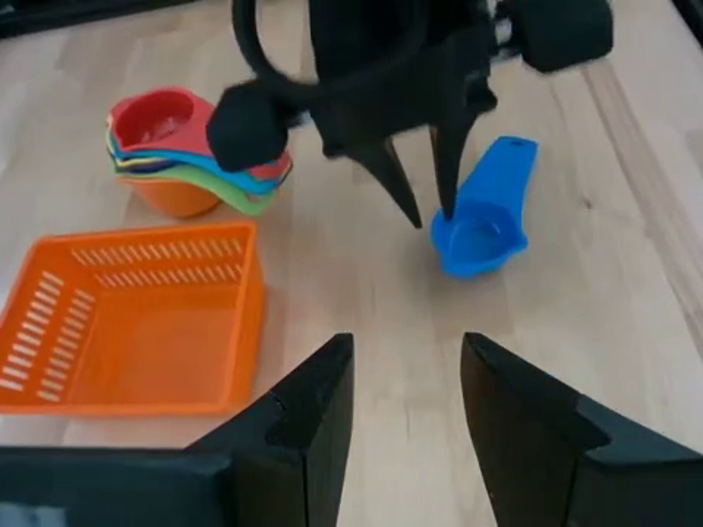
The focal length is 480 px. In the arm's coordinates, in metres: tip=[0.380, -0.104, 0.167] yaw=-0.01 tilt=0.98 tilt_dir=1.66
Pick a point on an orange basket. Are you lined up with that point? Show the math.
Orange basket: at (123, 316)
Going straight down, the gripper lands at: (427, 493)
Gap right in the picture ≈ -0.201 m
Gap up in the picture ≈ 0.116 m
Picture right, in the arm's axes = (cos(yaw), sin(yaw)) = (cos(-0.01), sin(-0.01)) = (1.000, -0.010)
Picture up, in the arm's axes = (-sin(yaw), cos(yaw)) = (0.010, 1.000)
Move = gap right × picture right + gap up × picture up = -0.201 × (1.000, -0.010) + 0.116 × (0.010, 1.000) = (-0.200, 0.118) m
New position = tip + move = (0.380, -0.104) + (-0.200, 0.118) = (0.180, 0.014) m
Length of the move = √((-0.200)² + 0.118²) = 0.232 m
Lined up (within 0.02 m)? 0.232 ≥ 0.02, so no
